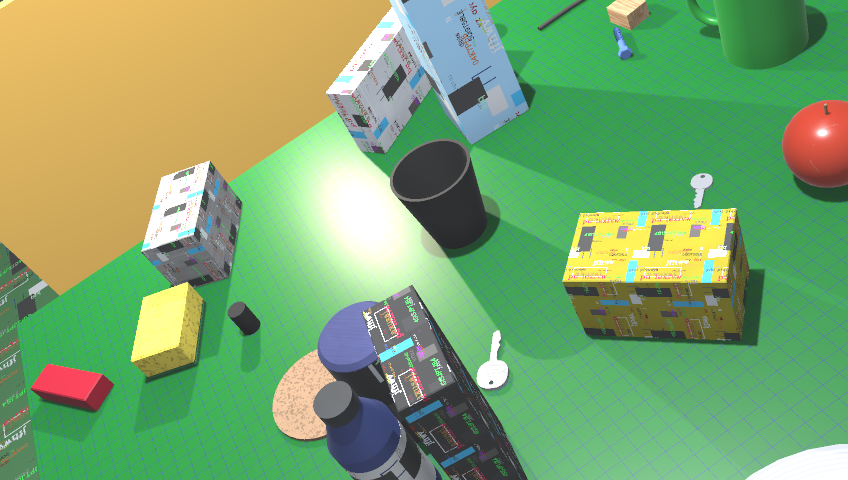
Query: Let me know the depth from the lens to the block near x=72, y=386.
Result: About 94 centimetres
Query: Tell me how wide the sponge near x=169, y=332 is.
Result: About 7 centimetres
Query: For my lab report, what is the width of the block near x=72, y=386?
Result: About 4 centimetres
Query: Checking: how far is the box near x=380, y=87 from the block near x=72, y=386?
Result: About 46 centimetres
